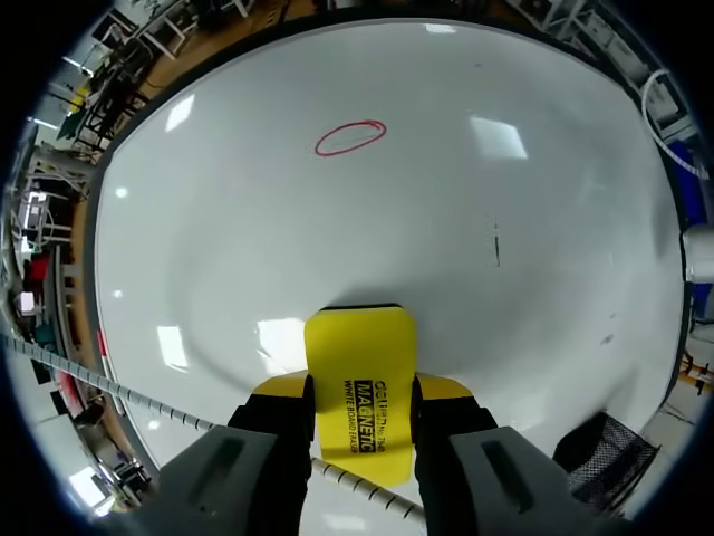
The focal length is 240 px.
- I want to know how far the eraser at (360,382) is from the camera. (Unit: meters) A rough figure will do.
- 0.09 meters.
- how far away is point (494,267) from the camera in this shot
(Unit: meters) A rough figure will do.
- 0.12 meters or so.
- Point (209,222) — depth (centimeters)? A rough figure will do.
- 14 centimeters.
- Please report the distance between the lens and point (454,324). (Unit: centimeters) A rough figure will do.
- Somewhere near 12 centimeters.
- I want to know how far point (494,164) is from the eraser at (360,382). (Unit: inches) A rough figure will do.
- approx 6 inches
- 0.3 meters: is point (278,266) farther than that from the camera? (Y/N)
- N.
